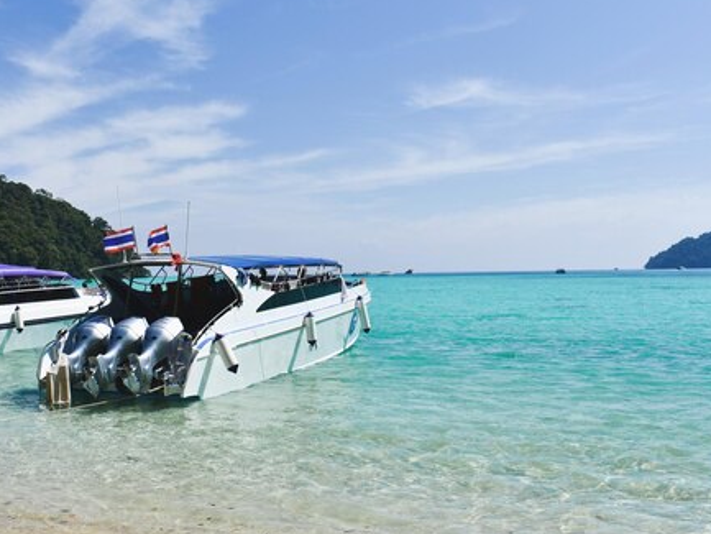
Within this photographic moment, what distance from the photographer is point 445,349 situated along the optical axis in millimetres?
22931

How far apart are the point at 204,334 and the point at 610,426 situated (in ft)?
21.3

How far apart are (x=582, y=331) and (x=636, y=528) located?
24617 mm

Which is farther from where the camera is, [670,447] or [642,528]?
[670,447]

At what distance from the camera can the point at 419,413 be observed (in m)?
12.0

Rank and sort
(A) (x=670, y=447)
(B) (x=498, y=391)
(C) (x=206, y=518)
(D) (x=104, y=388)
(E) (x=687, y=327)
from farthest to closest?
(E) (x=687, y=327), (B) (x=498, y=391), (D) (x=104, y=388), (A) (x=670, y=447), (C) (x=206, y=518)

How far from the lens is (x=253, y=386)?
13983 mm

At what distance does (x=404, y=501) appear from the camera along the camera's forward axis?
24.0ft

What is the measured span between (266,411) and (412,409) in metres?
2.43

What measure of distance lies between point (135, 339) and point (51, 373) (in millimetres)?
1439

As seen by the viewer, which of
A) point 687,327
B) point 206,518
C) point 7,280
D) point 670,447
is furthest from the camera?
point 687,327

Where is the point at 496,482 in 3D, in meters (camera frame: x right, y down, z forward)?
(1.51, 2.31, 8.05)

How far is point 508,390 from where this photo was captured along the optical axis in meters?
14.6

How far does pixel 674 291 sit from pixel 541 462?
75.3 meters

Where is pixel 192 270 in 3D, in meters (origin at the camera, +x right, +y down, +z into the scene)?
(-3.68, 0.08, 16.26)

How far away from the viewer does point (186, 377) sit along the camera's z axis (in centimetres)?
1167

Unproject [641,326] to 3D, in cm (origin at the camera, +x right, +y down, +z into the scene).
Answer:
(1239, 257, 3296)

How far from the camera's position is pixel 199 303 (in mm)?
16150

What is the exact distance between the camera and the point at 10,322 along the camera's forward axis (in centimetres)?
1910

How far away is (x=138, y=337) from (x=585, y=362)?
12.4m

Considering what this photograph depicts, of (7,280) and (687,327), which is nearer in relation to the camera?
(7,280)

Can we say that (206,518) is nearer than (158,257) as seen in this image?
Yes

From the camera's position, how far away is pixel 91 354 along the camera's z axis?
12276 millimetres
